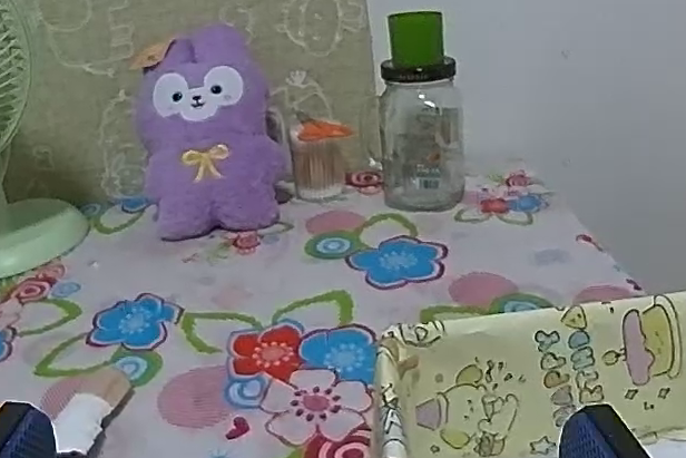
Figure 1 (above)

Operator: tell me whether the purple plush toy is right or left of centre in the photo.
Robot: left
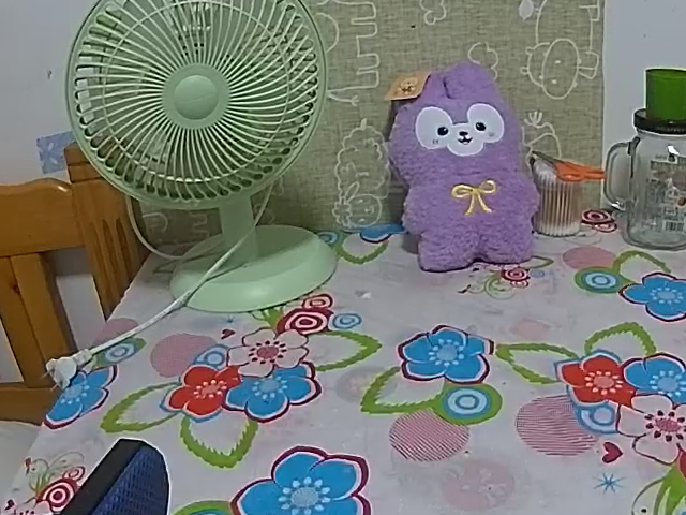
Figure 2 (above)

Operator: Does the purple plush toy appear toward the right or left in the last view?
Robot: right
